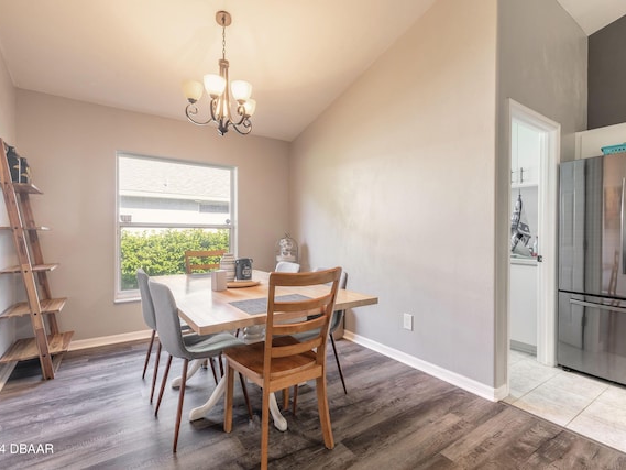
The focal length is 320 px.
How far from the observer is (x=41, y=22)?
7.81ft

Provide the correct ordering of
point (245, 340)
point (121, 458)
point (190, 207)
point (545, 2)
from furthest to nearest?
point (190, 207), point (545, 2), point (245, 340), point (121, 458)

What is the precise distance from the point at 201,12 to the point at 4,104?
1795 millimetres

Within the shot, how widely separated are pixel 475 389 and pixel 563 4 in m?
3.41

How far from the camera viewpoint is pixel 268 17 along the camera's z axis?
8.33 feet

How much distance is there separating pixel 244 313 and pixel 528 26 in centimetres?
299

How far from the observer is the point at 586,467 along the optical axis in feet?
5.25

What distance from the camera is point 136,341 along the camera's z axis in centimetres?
342

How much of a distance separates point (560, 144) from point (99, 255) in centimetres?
456

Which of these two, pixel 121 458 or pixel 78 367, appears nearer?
pixel 121 458

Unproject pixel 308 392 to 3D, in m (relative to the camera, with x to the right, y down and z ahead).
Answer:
(-0.03, 1.16, 2.36)

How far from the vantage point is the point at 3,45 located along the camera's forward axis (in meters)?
2.53

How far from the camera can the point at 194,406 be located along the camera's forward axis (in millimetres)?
2175

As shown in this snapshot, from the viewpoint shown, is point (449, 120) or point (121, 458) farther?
point (449, 120)

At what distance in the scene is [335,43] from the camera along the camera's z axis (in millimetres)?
2904

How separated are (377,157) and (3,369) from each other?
3.63 meters

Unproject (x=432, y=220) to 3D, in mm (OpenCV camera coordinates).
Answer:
(1001, -119, 2642)

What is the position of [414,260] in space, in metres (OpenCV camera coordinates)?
(0.90, 0.22, 2.81)

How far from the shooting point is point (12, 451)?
1.74 meters

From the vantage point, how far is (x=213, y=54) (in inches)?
112

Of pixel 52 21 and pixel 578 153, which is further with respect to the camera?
pixel 578 153

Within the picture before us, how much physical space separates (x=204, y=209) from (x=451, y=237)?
2.91 m

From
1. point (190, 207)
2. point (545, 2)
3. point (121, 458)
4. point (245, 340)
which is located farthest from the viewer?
point (190, 207)
